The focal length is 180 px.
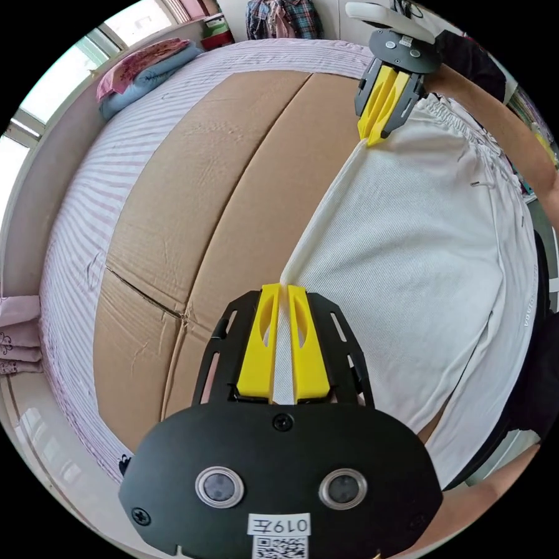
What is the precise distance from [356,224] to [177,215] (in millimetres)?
297

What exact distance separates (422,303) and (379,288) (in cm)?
7.1

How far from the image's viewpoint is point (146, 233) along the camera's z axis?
283mm

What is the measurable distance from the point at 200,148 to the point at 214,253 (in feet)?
0.803

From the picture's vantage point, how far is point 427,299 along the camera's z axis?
7.72 inches

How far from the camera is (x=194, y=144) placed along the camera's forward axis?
29.1 cm

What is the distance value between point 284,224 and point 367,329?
0.600 feet

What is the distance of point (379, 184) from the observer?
0.735 feet

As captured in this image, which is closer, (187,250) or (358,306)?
(358,306)

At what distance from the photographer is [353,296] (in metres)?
0.215

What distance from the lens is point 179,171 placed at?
287mm

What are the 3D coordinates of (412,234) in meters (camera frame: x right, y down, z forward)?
(0.194, -0.067, 0.211)

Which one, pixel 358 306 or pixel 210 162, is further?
pixel 210 162

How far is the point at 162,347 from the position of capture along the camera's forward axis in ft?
0.838

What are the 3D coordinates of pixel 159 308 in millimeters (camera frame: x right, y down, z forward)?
(-211, 49, 262)

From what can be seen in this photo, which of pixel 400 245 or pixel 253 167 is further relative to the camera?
pixel 253 167

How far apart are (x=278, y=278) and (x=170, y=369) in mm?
249

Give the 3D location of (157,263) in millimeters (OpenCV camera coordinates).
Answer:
(-219, -30, 272)

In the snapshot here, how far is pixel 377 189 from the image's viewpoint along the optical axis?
0.224 metres

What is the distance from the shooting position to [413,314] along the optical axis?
0.198m

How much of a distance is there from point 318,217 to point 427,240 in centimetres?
17.1
